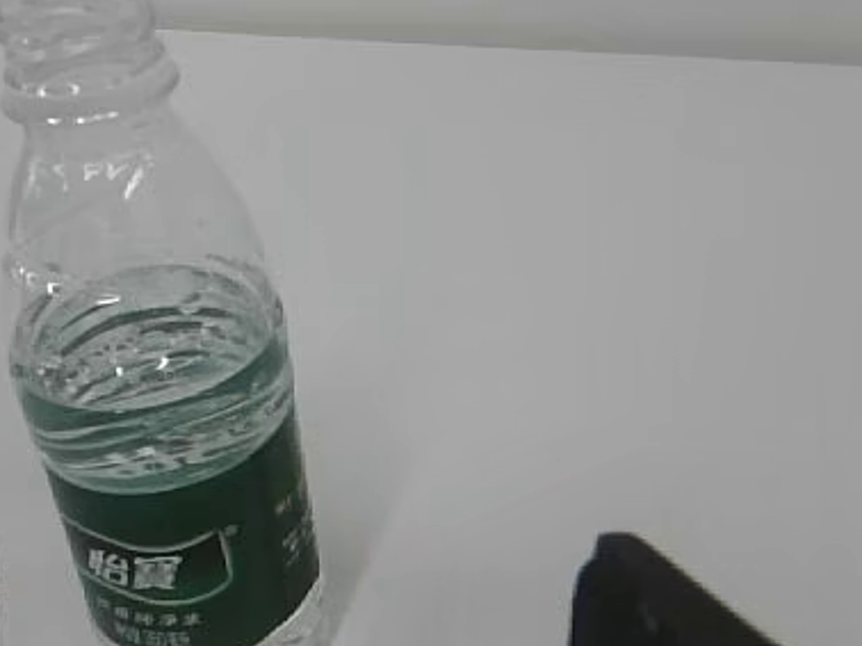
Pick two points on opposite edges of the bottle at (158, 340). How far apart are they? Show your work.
Physical size: about 5.6 cm
Edge pixels: (17, 388), (279, 300)
Size in the image = sqrt((279 - 17)^2 + (388 - 300)^2) = 276 px
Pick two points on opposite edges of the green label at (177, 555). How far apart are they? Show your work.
Physical size: about 5.4 cm
Edge pixels: (83, 580), (310, 521)
Size in the image = sqrt((310 - 83)^2 + (580 - 521)^2) = 235 px
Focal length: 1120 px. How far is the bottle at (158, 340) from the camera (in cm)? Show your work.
Depth = focal length * physical size / size in the image = 1120 * 5.6 / 276 = 22.7 cm
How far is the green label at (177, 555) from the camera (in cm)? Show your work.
Depth = focal length * physical size / size in the image = 1120 * 5.4 / 235 = 25.7 cm
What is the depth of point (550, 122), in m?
0.510
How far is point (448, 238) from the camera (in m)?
0.443
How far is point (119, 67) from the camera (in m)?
0.201
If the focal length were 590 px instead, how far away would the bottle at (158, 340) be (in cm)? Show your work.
Depth = focal length * physical size / size in the image = 590 * 5.6 / 276 = 12.0 cm
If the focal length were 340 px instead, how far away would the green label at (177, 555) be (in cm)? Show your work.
Depth = focal length * physical size / size in the image = 340 * 5.4 / 235 = 7.8 cm
